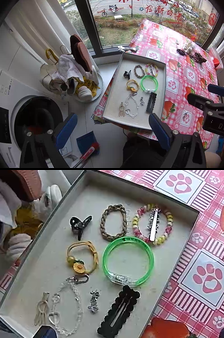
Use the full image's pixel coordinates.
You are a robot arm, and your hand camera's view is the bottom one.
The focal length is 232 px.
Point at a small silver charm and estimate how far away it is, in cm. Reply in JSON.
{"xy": [93, 301], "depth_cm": 33.8}
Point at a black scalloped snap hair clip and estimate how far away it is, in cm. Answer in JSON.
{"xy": [119, 313], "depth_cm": 33.2}
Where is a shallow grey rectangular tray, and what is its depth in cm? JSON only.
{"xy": [30, 297], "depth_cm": 34.8}
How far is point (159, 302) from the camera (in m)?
0.34
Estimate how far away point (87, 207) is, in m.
0.39
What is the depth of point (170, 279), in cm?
34.9
